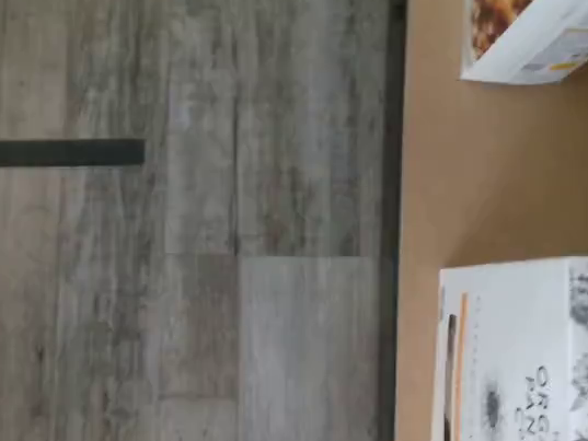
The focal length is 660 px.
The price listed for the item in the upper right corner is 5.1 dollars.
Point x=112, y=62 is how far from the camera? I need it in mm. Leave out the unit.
470
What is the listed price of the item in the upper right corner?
5.1 dollars
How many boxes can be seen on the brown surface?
Two boxes.
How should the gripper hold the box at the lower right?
Grip it gently by opposite sides so the carton doesn't get crushed.
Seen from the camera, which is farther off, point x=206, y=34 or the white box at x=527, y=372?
point x=206, y=34
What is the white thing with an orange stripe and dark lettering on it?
It is a printed carton that looks like food packaging.
